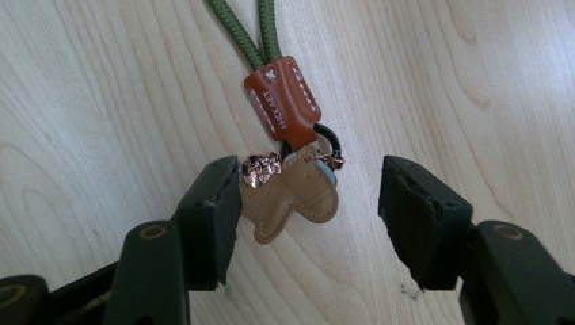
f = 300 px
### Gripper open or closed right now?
The gripper is open, with a clear gap between its two jaws.

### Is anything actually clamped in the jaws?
No, nothing is clamped, though the left jaw is right up against the edge of the tan leather piece and may be touching it.

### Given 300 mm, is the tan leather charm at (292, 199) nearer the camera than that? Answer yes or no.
Yes

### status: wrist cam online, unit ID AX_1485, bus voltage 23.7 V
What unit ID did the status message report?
The reported unit ID is AX_1485.

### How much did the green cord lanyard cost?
Can't tell the price of the lanyard from a photo.

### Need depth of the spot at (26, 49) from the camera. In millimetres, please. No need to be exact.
Approx. 125 mm

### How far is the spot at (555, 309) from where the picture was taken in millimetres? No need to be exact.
Approx. 48 mm

